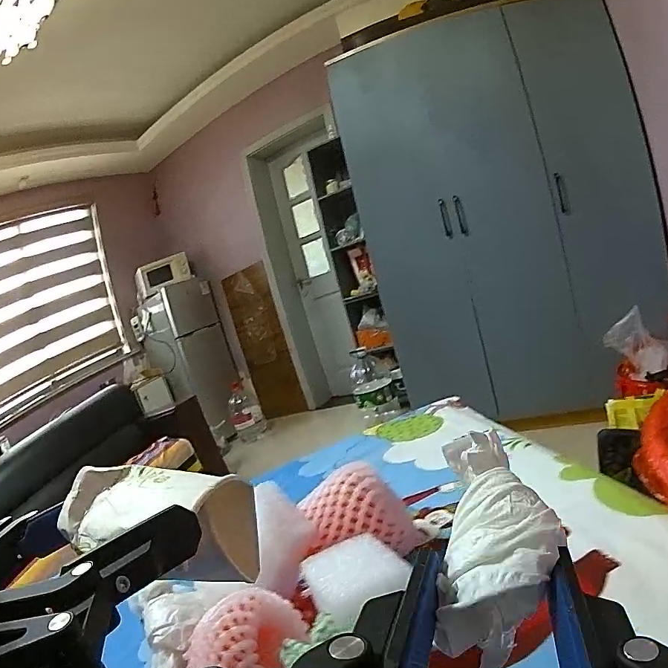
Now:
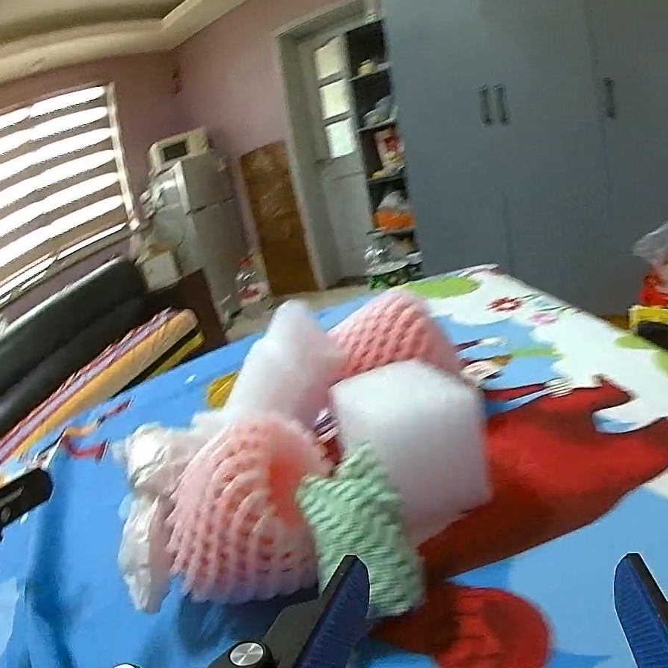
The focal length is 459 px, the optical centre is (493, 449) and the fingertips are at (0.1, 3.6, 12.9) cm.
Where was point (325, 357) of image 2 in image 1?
[296, 532]
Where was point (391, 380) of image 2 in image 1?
[346, 558]
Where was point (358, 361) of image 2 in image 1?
[323, 533]
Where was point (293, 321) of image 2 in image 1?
[270, 503]
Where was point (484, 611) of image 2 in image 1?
out of view
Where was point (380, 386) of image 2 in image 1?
[338, 565]
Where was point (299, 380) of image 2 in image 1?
[277, 553]
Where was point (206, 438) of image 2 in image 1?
[206, 606]
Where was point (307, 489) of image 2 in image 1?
[288, 650]
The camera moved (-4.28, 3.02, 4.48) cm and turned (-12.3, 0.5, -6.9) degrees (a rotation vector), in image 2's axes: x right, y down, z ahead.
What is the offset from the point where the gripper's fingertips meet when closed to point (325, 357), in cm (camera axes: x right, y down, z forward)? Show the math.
Same point in image 1: (296, 532)
Lens distortion: too large to triangulate
Estimated depth ~ 24.8 cm
Right of the camera ~ -9.7 cm
Down from the camera ~ -5.3 cm
Offset = (right, down, depth) - fingertips = (-9.7, -5.3, 24.8) - (0.1, 3.6, 12.9) = (-9.8, -8.9, 11.9) cm
Between the fingers? no
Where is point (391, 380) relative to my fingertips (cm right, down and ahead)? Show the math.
Same point in image 1: (346, 558)
Lens distortion: too large to triangulate
Estimated depth ~ 21.5 cm
Right of the camera = (x - centre x) * depth / focal length = (391 - 493) * 21.5 / 459 = -4.8 cm
Down from the camera = (y - centre y) * depth / focal length = (380 - 449) * 21.5 / 459 = -3.2 cm
Offset = (right, down, depth) - fingertips = (-4.8, -3.2, 21.5) - (0.1, 3.6, 12.9) = (-4.9, -6.8, 8.6) cm
Between the fingers? no
